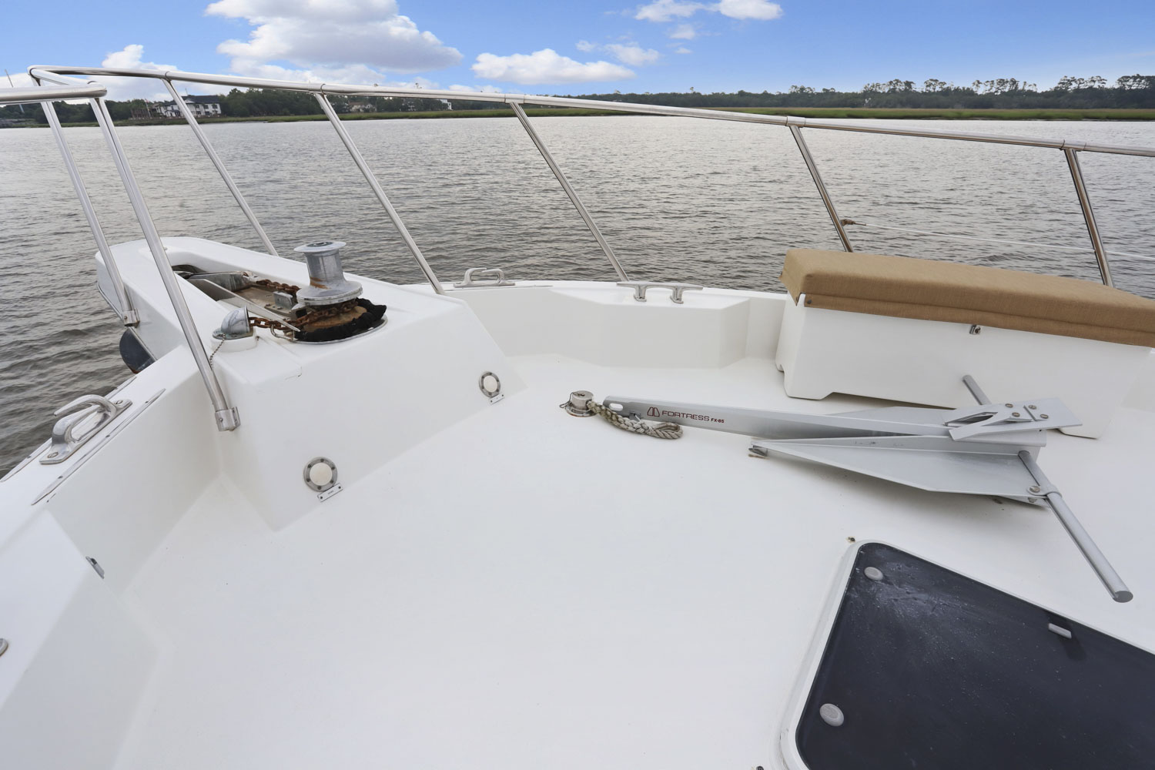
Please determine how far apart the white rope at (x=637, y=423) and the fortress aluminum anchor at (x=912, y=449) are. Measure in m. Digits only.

0.54

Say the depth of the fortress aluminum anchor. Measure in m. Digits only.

1.31

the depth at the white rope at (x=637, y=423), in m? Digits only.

1.48

